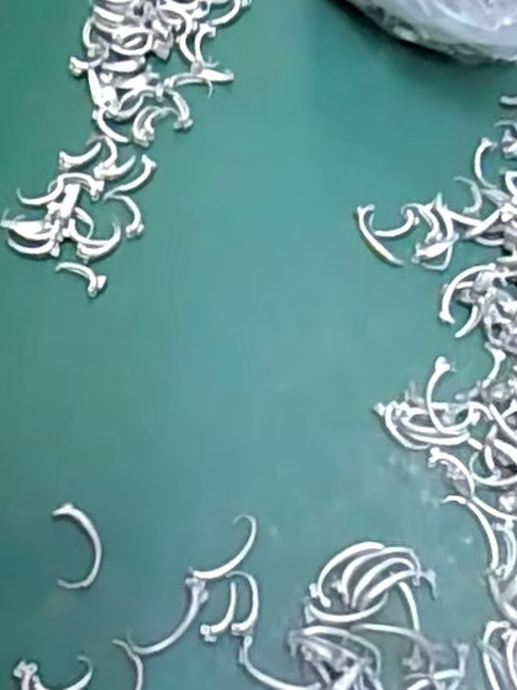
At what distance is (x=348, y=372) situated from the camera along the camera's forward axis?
13.72 inches

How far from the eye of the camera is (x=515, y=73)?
406mm

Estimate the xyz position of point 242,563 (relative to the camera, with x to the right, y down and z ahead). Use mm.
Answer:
(-6, 74, 315)

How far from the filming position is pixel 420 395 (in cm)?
34.5

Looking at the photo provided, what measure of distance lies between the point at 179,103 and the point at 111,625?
213 millimetres

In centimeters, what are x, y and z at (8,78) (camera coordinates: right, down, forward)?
(-11.2, -11.9, 37.5)

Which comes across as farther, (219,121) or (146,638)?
(219,121)

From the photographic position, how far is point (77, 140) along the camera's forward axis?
36.2cm

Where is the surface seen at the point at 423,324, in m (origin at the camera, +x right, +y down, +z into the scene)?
(0.065, -0.009, 0.358)

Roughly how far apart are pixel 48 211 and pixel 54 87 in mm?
63

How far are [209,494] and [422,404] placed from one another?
8.8 cm

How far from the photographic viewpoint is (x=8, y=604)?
30.0 centimetres

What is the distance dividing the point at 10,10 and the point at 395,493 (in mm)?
281

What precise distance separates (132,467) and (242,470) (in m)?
0.040

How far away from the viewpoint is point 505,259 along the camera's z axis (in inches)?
14.29

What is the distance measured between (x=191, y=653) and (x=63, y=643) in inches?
1.66

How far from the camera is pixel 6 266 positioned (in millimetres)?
344

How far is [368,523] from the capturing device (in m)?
0.328

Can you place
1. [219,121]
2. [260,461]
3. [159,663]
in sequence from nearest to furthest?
[159,663], [260,461], [219,121]

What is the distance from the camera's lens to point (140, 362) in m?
0.338

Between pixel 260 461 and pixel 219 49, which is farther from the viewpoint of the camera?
pixel 219 49

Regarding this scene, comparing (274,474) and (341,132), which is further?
(341,132)

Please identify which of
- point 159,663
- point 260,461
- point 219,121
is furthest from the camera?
point 219,121
